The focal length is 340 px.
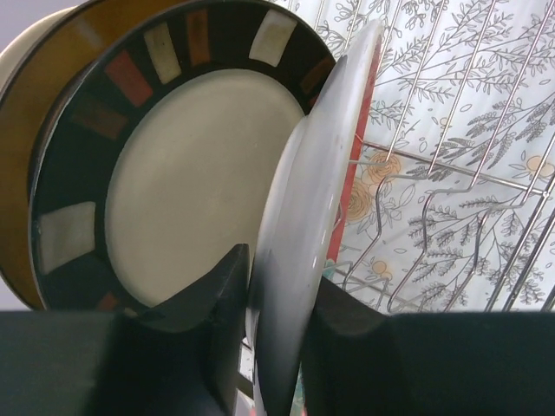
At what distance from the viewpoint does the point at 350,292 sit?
31.8cm

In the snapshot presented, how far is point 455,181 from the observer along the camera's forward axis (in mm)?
261

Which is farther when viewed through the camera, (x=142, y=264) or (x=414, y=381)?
(x=142, y=264)

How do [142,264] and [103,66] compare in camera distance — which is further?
[142,264]

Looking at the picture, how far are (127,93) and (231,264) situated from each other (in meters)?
0.086

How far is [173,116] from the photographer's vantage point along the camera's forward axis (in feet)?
0.548

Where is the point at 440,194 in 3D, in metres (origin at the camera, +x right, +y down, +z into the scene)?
(0.135, -0.013, 0.268)

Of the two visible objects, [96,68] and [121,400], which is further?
[96,68]

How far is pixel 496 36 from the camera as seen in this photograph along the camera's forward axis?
23.4 centimetres

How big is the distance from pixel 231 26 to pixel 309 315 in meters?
0.141

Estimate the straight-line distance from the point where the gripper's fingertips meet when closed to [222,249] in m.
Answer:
0.094

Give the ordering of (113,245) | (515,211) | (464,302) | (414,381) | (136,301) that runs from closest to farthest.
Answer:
1. (414,381)
2. (113,245)
3. (136,301)
4. (515,211)
5. (464,302)

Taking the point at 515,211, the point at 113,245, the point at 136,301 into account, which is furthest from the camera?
the point at 515,211

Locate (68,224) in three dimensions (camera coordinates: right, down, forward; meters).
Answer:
(-0.085, 0.006, 0.141)

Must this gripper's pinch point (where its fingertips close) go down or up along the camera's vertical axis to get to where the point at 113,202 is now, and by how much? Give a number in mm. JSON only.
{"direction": "up", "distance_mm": 22}

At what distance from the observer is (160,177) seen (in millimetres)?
176

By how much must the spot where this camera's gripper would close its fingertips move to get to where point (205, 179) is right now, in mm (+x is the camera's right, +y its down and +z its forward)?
(-37, -36, 51)

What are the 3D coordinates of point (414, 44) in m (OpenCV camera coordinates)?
(0.110, -0.127, 0.258)

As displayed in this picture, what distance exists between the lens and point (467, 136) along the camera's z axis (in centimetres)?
25.2

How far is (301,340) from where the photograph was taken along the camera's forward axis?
9.0 cm

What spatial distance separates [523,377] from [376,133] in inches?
10.73

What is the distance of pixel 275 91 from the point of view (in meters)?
0.209

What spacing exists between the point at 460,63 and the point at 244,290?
0.233 meters

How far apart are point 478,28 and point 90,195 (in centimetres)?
27.2

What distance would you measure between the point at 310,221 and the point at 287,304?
0.078 ft

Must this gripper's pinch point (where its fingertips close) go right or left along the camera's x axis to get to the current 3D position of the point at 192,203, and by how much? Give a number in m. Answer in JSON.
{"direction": "left", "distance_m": 0.044}

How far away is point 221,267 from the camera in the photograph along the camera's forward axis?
4.45 inches
